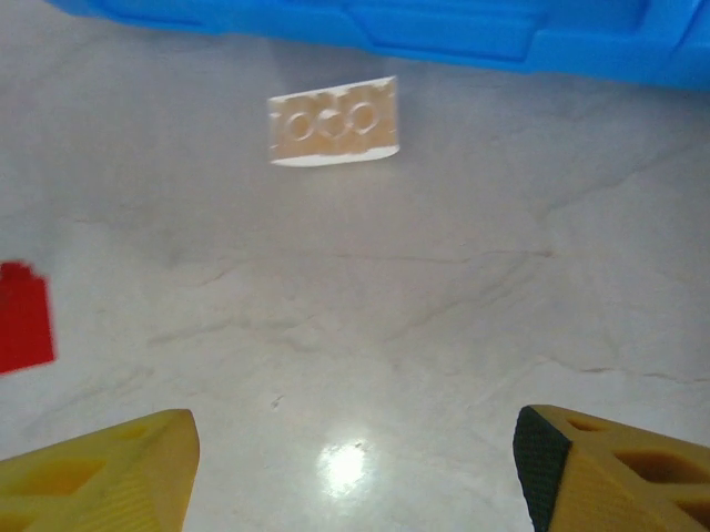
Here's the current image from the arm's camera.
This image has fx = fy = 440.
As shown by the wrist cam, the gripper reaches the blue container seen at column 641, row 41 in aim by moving up.
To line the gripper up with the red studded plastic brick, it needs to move 13.8 cm left.
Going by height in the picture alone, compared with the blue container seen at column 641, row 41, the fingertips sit lower.
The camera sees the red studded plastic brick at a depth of 18.1 cm.
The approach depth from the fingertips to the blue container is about 8.2 cm.
